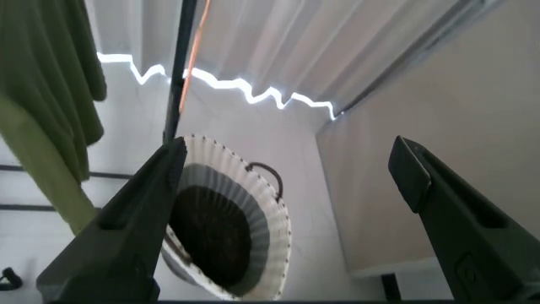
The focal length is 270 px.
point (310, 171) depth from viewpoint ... 1.547 metres
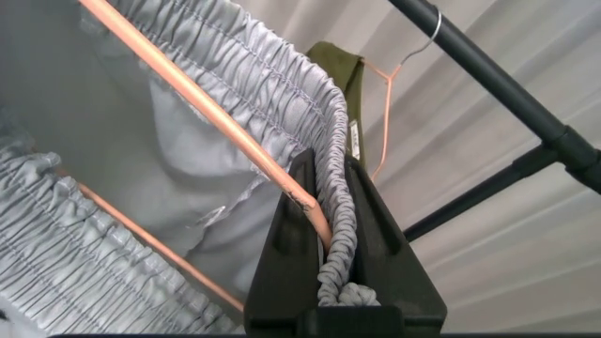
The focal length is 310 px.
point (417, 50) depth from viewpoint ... 0.960 metres
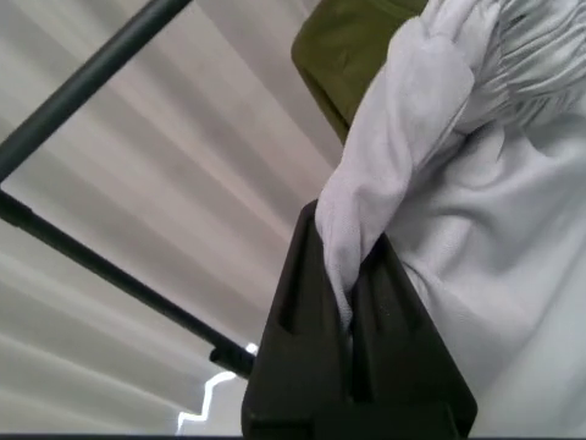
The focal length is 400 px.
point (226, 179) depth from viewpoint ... 1.238 metres
